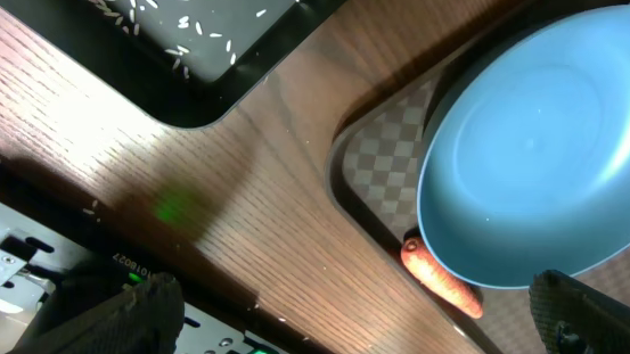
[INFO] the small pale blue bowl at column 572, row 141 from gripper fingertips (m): 0.25
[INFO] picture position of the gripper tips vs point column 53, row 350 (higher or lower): higher
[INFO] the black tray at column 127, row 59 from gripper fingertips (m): 0.17
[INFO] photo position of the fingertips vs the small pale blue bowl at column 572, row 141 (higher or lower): lower
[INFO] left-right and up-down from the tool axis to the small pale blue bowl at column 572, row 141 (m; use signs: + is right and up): [0.16, -0.03]
